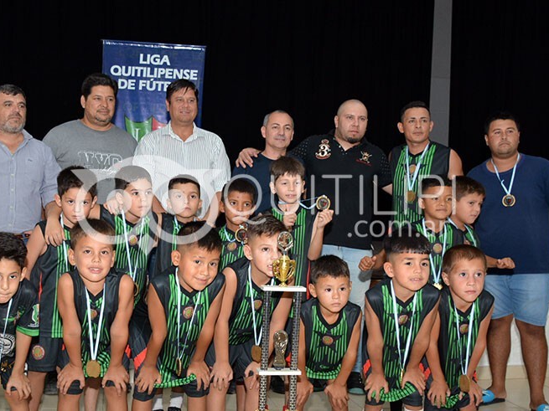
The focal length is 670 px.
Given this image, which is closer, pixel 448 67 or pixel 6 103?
pixel 6 103

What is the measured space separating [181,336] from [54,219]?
0.91m

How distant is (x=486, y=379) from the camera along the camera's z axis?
509 centimetres

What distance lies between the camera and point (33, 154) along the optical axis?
402 centimetres

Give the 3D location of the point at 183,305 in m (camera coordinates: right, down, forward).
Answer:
(-0.45, 0.50, 3.32)

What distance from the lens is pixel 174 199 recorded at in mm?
3755

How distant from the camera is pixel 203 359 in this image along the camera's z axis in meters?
3.37

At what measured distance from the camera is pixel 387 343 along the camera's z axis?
3432mm

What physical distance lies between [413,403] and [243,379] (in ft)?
2.97

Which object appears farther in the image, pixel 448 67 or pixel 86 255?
pixel 448 67

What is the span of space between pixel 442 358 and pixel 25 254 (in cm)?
219

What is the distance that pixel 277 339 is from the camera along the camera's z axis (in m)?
2.83

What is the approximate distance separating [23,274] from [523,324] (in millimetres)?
3094

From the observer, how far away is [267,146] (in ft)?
14.5

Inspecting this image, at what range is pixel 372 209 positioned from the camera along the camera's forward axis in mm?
4509

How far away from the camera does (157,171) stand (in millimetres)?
4404

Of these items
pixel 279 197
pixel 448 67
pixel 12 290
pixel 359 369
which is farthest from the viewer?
pixel 448 67

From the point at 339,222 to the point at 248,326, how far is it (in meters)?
1.10

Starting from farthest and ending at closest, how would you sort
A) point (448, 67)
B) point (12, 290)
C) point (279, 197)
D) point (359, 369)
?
point (448, 67), point (359, 369), point (279, 197), point (12, 290)

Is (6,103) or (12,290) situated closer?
(12,290)

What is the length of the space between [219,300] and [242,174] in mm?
1189

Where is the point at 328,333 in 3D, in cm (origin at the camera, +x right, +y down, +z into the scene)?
(27, 65, 339)

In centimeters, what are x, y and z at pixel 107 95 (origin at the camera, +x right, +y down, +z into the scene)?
(-108, -72, 432)
